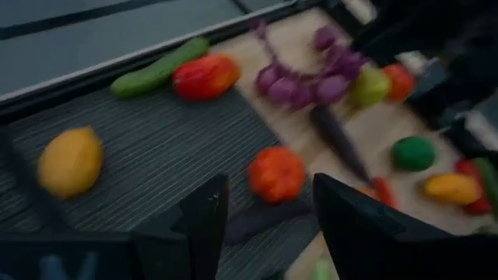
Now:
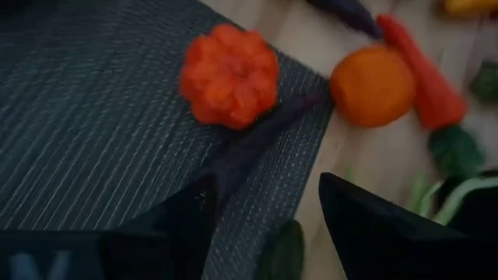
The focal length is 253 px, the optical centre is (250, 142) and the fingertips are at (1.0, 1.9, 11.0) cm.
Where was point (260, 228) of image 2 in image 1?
[256, 272]
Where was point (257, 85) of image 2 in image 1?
[290, 181]
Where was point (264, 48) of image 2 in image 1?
[300, 166]
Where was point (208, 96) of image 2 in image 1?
[263, 175]
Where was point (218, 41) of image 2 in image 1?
[277, 152]
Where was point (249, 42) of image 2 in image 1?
[293, 160]
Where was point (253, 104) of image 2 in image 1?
[283, 190]
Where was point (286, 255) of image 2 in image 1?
out of view
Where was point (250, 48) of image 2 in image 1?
[292, 163]
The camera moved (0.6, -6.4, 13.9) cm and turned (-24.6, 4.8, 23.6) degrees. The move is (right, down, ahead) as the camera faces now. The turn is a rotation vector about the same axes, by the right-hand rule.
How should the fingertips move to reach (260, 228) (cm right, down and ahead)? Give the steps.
Same point in image 1: (256, 272)
Lens distortion: small
Corrected for the turn = (256, 272) rotated by (24.6, -4.8, -23.6) degrees = (261, 148)
Disparity in y = 148 - 228 = -80 px
Pixels from centre = 148 - 142 = 6 px
Depth = (focal length * move down - pixels from centre * move ahead) / disparity = (253 * (-6.4) - 6 * 13.9) / (-80) = (-1619.2 - 83.4) / (-80) = -1702.6 / (-80) = 21.3 cm
Right of the camera = (x - centre x) * depth / focal length = (260 - 250) * 21.3 / 253 = 0.8 cm
Down from the camera = (y - centre y) * depth / focal length = (228 - 142) * 21.3 / 253 = 7.2 cm
Offset = (right, down, depth) - fingertips = (0.8, 7.2, 21.3) - (1.0, 1.9, 11.0) = (-0.2, 5.3, 10.3) cm
Would the fingertips close on that exact spot? no
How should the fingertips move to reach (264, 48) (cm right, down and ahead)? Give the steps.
Same point in image 1: (300, 166)
Lens distortion: small, but the shift is too small to rely on once the turn is undone
Estimated depth ~ 18.9 cm
Right of the camera = (x - centre x) * depth / focal length = (264 - 250) * 18.9 / 253 = 1.0 cm
Down from the camera = (y - centre y) * depth / focal length = (48 - 142) * 18.9 / 253 = -7.0 cm
Offset = (right, down, depth) - fingertips = (1.0, -7.0, 18.9) - (1.0, 1.9, 11.0) = (0.0, -8.9, 7.9) cm
Would the fingertips close on that exact spot? no
